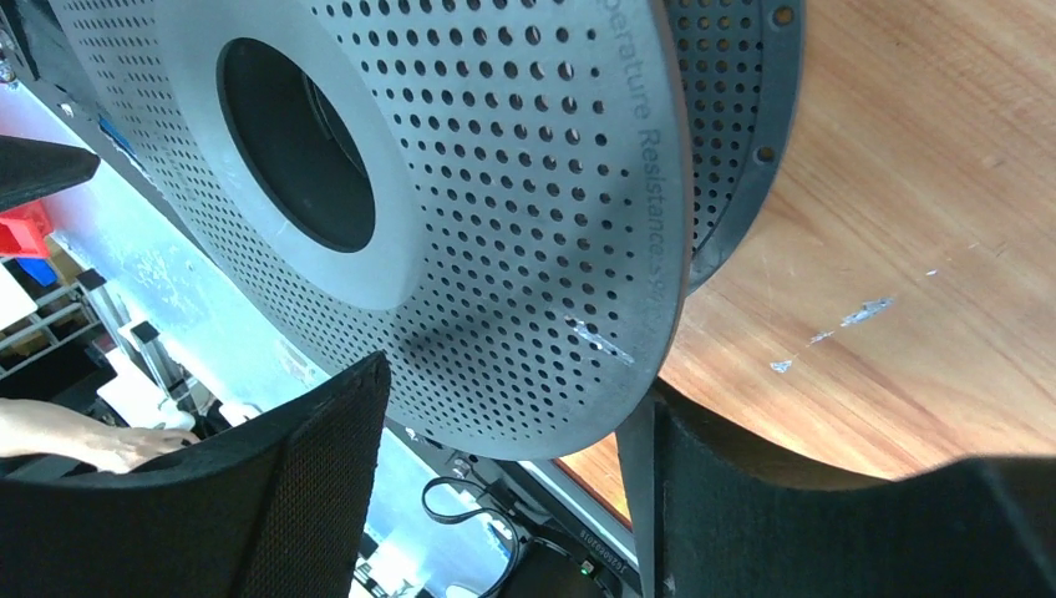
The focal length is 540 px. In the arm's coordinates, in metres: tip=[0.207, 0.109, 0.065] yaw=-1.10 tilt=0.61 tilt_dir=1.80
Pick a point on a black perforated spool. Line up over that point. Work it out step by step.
Black perforated spool: at (514, 96)
Going straight down, the gripper lands at: (501, 366)
Offset right in the picture ≈ 0.015 m
Offset up in the picture ≈ 0.083 m
Picture right, in the arm's axes = (cos(yaw), sin(yaw)) = (cos(-1.10), sin(-1.10)) = (0.454, -0.891)
Picture up, in the arm's axes = (-sin(yaw), cos(yaw)) = (0.891, 0.454)
Move = offset right × picture right + offset up × picture up = 0.015 × (0.454, -0.891) + 0.083 × (0.891, 0.454) = (0.081, 0.024) m
Goal = tip + move = (0.207, 0.109) + (0.081, 0.024) = (0.288, 0.133) m
Distance to move = √(0.081² + 0.024²) = 0.084 m
Lined up to begin with (within 0.02 m)? 0.084 ≥ 0.02, so no
